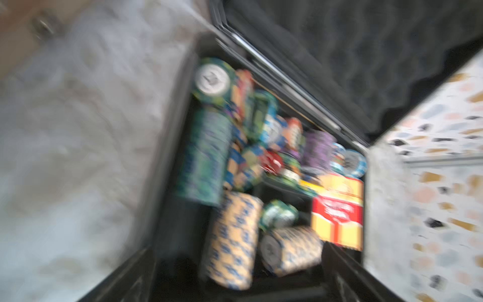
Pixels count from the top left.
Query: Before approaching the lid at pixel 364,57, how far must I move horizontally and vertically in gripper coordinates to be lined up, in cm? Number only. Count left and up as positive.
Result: [-14.9, 9.6]
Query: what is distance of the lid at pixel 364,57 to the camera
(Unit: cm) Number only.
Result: 20.0
